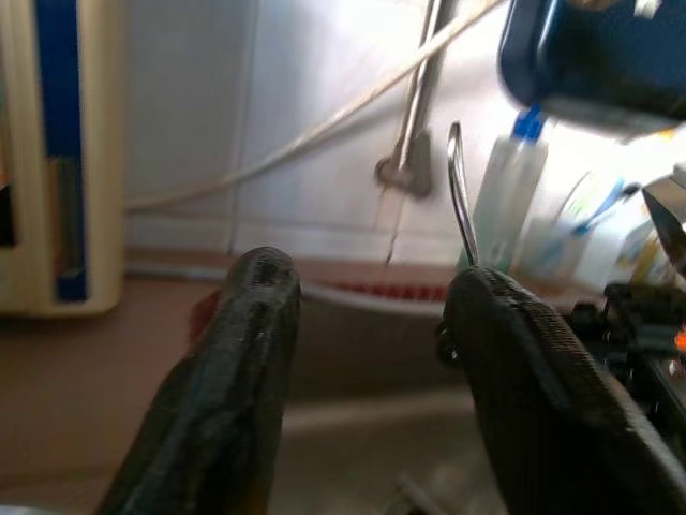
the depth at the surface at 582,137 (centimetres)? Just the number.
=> 58
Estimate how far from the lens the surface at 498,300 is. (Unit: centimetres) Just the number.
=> 8
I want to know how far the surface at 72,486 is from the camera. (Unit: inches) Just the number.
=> 8
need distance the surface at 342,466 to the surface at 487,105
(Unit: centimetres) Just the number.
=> 44
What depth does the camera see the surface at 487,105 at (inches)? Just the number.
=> 20
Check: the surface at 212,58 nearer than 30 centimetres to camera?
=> no
